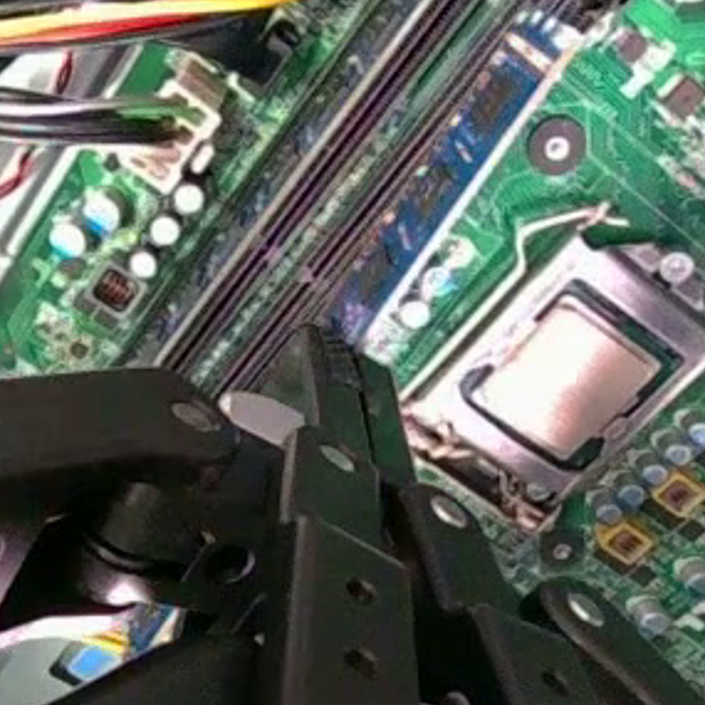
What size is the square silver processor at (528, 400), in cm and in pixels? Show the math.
Physical size ≈ 6.4 cm
Edges: (452, 473), (653, 282)
Size in pixels = √((653 − 452)² + (473 − 282)²) = 277 px
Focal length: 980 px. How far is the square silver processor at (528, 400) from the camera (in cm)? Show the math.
Distance from the camera = focal length × physical size ÷ size in pixels = 980 × 6.4 ÷ 277 = 22.6 cm
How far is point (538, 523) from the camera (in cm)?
24.9
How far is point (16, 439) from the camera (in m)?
0.099
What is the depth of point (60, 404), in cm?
10.8
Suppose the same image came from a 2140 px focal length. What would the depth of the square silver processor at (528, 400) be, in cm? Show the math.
Distance from the camera = focal length × physical size ÷ size in pixels = 2140 × 6.4 ÷ 277 = 49.4 cm
